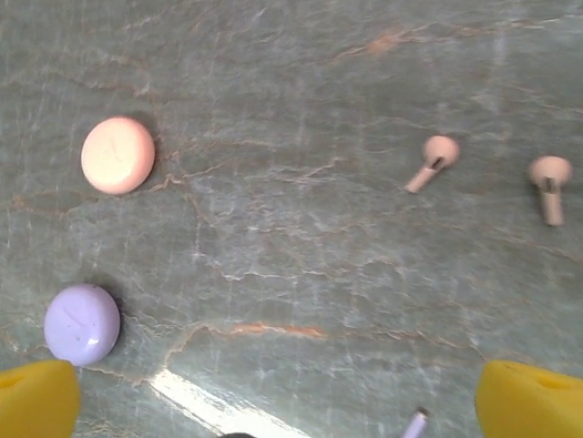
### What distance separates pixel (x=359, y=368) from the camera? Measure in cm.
About 22.7 cm.

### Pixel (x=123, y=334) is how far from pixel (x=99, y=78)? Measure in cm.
I get 17.8 cm.

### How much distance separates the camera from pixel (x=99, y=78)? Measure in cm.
I'd say 30.1 cm.

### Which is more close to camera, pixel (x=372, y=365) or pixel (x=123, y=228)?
It's pixel (x=372, y=365).

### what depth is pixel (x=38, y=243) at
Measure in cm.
Roughly 29.4 cm from the viewpoint.

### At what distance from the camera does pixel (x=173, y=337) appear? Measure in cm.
25.7 cm, roughly.

